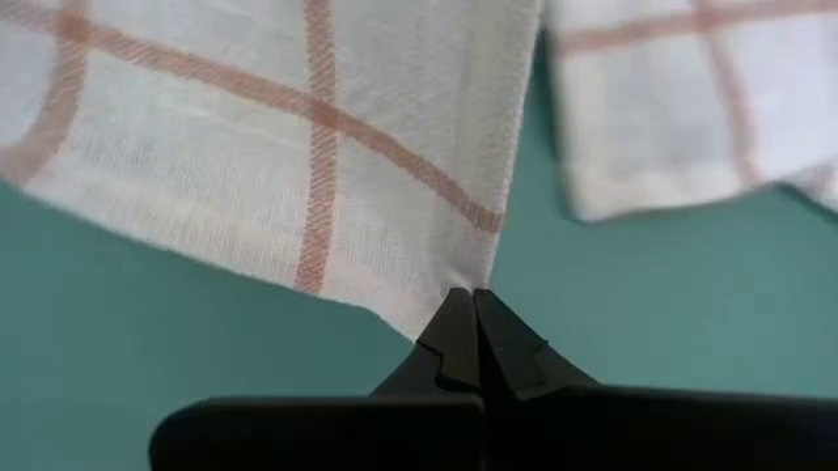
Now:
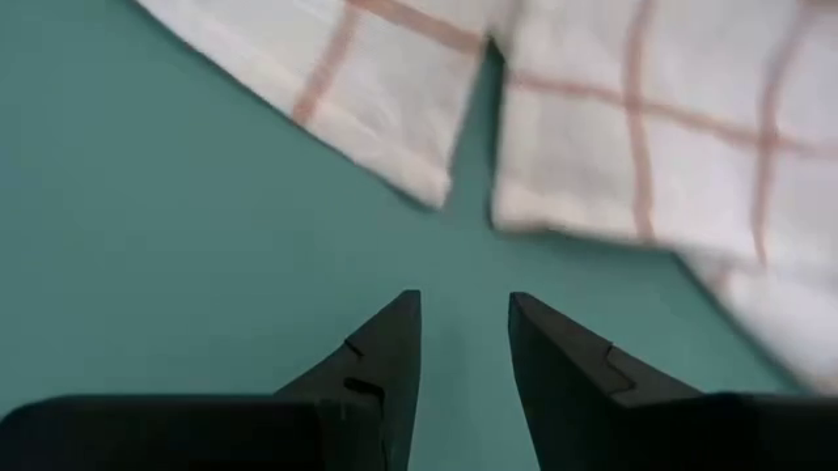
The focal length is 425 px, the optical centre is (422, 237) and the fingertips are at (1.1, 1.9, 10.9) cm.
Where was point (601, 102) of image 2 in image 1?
[670, 35]
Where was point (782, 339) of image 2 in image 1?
out of view
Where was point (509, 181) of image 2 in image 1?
[581, 169]
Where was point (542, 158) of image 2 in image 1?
[615, 130]
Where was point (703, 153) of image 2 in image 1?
[796, 46]
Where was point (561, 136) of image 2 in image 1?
[631, 95]
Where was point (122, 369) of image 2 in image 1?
out of view
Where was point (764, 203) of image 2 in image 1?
out of view
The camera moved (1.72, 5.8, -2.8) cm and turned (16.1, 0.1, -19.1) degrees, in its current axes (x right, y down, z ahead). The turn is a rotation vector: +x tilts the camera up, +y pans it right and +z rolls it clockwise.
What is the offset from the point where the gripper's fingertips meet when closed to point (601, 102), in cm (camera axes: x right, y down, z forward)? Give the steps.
Same point in image 1: (670, 35)
Lens distortion: small
With the camera's turn undone = (670, 35) rotated by (-16.1, -0.1, 19.1) degrees = (684, 249)
Parallax in y = 249 − 102 = 147 px
Pixels from centre = 249 − 237 = 12 px
Depth = (focal length × move down − pixels from centre × move ahead) / parallax = (425 × 5.8 − 12 × (-2.8)) / 147 = (2465 − (-33.6)) / 147 = 2498.6 / 147 = 17.0 cm
Right of the camera = (x − centre x) × depth / focal length = (601 − 422) × 17.0 / 425 = 7.2 cm
Down from the camera = (y − centre y) × depth / focal length = (102 − 237) × 17.0 / 425 = -5.4 cm
From the fingertips = (right, down, depth) − fingertips = (7.2, -5.4, 17.0) − (1.1, 1.9, 10.9) = (6.1, -7.3, 6.1) cm
Is that point where the fingertips would close? no
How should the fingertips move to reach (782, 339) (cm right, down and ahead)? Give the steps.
Same point in image 1: out of view, so can't triangulate
Estimated depth ≈ 17.8 cm
Right of the camera ≈ 15.3 cm
Down from the camera ≈ 4.3 cm
From the fingertips = (right, down, depth) − fingertips = (15.3, 4.3, 17.8) − (1.1, 1.9, 10.9) = (14.2, 2.4, 6.9) cm
Is that point where the fingertips would close? no
